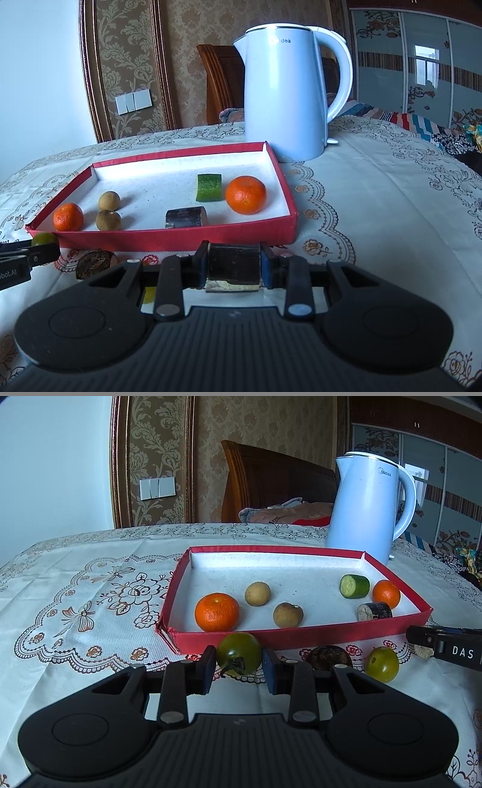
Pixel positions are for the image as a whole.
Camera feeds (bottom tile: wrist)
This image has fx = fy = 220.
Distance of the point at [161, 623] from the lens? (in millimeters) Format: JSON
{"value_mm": 183}
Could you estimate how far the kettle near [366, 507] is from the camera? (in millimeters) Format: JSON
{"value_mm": 354}
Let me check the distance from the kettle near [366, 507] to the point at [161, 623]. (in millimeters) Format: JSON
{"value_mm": 400}
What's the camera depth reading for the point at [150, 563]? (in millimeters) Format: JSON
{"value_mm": 368}
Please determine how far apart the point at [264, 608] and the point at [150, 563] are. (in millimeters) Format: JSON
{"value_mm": 225}
